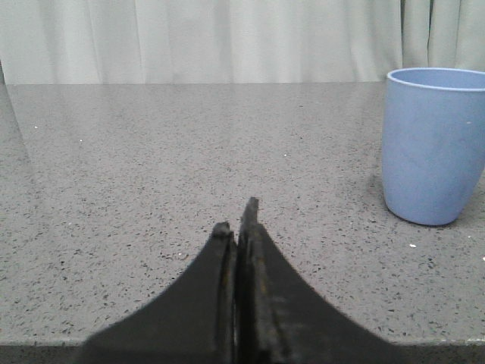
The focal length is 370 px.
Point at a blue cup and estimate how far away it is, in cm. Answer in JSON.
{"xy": [433, 130], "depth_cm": 24.2}
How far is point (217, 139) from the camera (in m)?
0.465
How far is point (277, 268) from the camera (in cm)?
8.7
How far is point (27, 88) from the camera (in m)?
0.753
